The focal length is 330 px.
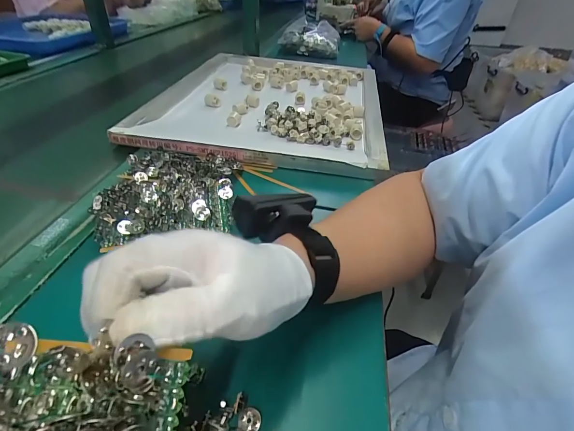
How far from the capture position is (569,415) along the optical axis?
0.506 feet

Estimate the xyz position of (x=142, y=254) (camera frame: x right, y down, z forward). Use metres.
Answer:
(-0.066, 0.018, 0.151)

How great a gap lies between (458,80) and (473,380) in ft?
4.84

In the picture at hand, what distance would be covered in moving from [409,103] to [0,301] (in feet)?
4.70

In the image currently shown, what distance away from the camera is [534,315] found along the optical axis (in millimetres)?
181

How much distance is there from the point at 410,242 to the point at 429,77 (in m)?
1.27

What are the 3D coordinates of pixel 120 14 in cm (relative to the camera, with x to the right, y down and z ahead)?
(-63.5, -76.6, 125.8)

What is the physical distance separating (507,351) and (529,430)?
0.123 feet

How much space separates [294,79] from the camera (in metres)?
0.81

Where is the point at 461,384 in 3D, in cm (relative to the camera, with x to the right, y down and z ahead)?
(10.8, 10.5, 20.4)

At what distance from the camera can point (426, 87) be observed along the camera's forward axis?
1344 millimetres

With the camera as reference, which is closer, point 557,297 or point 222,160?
point 557,297

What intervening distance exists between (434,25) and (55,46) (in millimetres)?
1181

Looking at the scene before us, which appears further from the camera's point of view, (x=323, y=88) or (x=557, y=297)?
(x=323, y=88)

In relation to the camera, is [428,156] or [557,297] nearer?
[557,297]

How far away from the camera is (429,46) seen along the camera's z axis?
1.16 meters

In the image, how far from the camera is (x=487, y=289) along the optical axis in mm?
232

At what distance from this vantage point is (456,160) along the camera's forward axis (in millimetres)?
304

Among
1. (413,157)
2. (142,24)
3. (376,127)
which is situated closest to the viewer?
(376,127)

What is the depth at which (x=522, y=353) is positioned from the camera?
17.9 cm

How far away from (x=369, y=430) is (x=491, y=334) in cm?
33.0

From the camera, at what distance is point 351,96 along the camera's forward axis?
2.671ft

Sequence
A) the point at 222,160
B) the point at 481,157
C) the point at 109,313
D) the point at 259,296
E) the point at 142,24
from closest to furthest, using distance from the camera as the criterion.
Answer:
1. the point at 109,313
2. the point at 259,296
3. the point at 481,157
4. the point at 222,160
5. the point at 142,24
